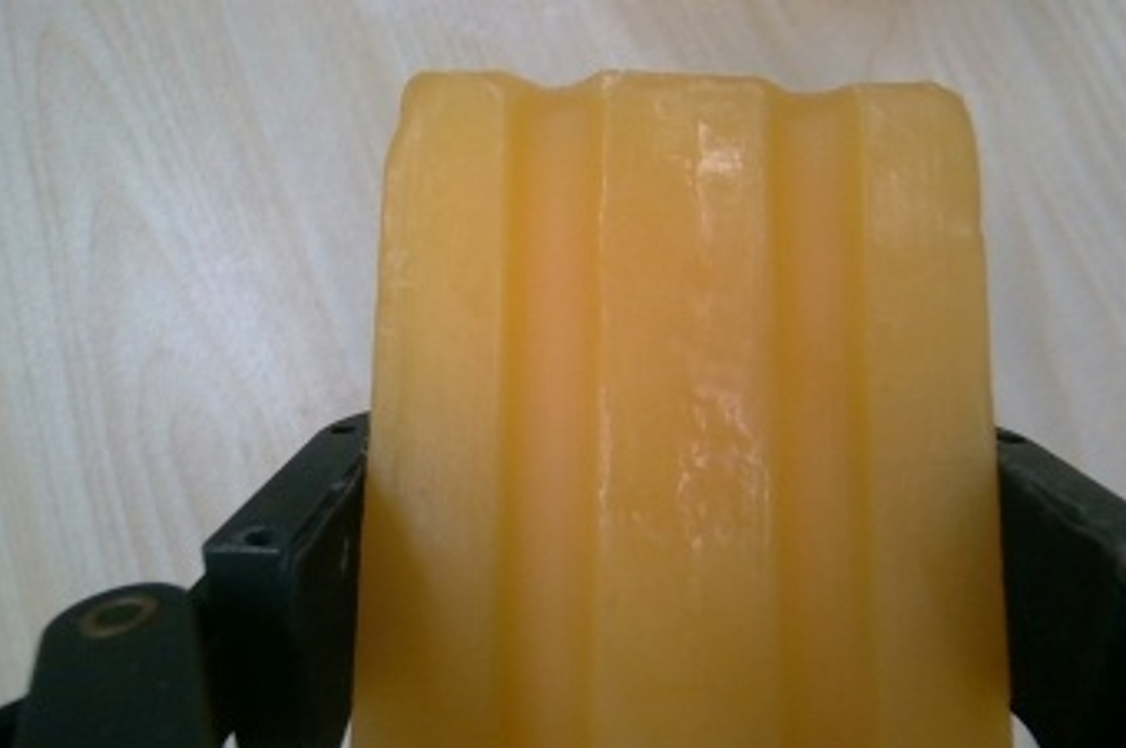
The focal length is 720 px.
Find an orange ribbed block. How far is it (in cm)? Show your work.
Location: (683, 587)
Opposite edges: (375, 433), (991, 433)
Apparent size = 991 - 375 = 616 px
Real size ~ 6.9 cm
Depth = focal length * real size / apparent size = 720 * 6.9 / 616 = 8.1 cm
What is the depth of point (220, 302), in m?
0.155
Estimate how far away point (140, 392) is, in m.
0.151
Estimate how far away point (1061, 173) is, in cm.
16.5
